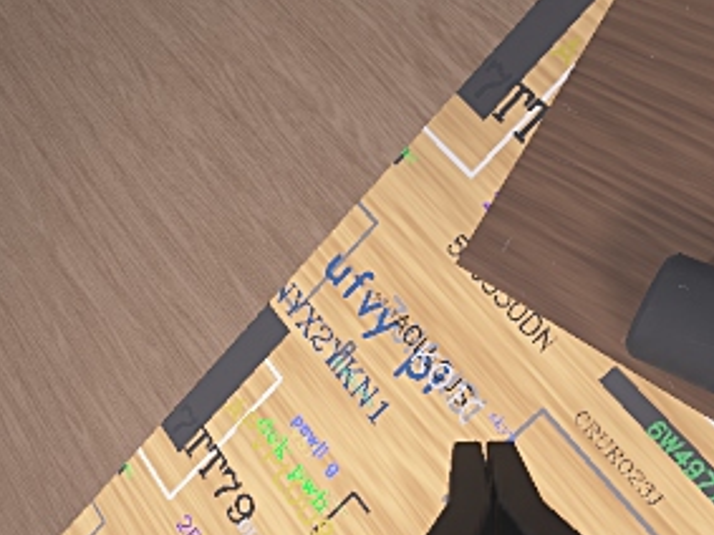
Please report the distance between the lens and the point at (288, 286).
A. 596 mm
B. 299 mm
B. 299 mm
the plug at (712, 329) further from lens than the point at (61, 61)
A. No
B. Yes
A. No
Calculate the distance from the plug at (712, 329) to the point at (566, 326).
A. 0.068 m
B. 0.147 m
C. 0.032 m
A. 0.068 m
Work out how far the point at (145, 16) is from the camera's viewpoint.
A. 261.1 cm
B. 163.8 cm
B. 163.8 cm
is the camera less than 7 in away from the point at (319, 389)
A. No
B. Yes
A. No
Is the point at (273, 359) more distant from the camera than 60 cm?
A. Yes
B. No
B. No
